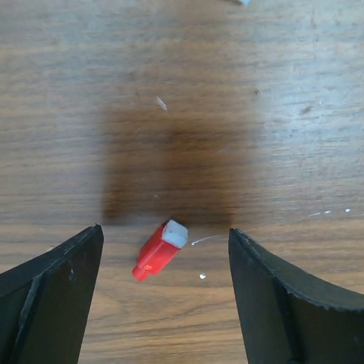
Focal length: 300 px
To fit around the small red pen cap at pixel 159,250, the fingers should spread 1.6 centimeters.
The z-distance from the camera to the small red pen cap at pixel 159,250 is 15.0 centimeters.
